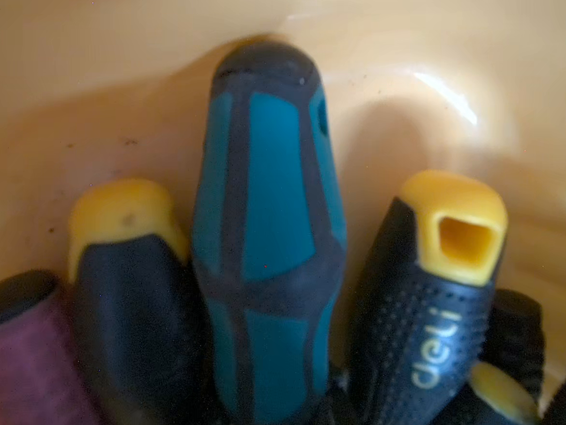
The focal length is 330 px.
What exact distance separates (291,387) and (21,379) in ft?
0.170

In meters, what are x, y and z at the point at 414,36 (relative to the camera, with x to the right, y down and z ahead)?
(0.030, -0.038, 0.075)

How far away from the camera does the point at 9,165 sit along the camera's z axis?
0.068 metres

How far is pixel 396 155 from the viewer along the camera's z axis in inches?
3.36

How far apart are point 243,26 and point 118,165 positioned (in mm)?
41

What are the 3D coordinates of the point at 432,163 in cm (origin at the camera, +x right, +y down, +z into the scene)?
(3.9, -1.2, 8.7)

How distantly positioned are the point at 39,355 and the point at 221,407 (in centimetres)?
3.9

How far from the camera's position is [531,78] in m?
0.081

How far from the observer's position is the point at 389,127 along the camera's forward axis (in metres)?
0.082

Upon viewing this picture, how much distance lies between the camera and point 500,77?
0.266 feet

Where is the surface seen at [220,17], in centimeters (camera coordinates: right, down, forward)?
(-1.3, -3.7, 6.3)

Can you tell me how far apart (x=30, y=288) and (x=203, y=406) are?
0.146 feet

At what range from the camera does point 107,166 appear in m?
0.073

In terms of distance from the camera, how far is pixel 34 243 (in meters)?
0.076

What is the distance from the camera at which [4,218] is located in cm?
7.2

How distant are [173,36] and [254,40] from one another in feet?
0.055

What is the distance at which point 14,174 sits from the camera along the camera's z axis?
6.9cm

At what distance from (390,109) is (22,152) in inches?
3.35
